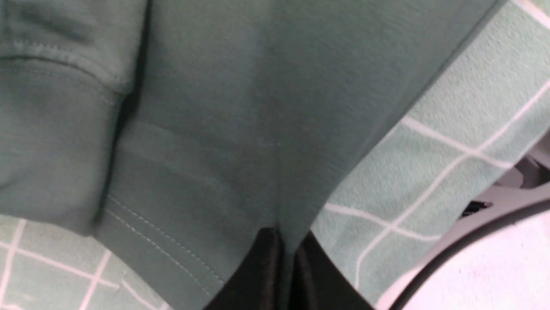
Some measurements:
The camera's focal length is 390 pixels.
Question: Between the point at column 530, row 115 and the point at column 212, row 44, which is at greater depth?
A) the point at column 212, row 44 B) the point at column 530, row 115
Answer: B

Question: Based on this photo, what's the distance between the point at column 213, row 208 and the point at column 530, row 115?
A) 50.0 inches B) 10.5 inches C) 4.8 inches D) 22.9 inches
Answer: C

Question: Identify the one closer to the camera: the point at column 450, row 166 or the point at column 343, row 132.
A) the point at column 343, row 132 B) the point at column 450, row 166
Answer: A

